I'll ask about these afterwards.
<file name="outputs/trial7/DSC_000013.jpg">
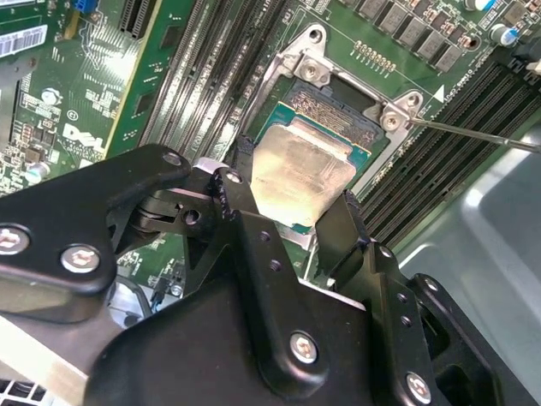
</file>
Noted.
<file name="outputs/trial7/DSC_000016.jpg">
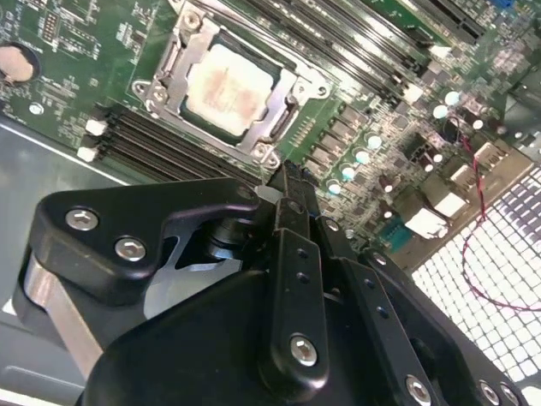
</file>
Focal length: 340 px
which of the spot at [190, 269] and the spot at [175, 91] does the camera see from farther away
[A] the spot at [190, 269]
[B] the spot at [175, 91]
[B]

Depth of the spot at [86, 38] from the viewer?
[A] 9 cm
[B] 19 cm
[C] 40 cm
[B]

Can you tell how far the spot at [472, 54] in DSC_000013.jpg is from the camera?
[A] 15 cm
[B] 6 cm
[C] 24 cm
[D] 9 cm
[A]

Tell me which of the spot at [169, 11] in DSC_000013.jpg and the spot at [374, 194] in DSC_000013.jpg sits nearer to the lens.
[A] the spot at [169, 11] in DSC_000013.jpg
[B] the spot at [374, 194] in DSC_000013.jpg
[A]

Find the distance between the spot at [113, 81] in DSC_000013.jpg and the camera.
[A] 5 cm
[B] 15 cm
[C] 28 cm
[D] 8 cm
[B]

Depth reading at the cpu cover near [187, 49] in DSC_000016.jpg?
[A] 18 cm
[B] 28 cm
[A]

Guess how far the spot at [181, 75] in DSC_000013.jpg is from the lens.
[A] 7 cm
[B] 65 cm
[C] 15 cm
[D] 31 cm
[C]

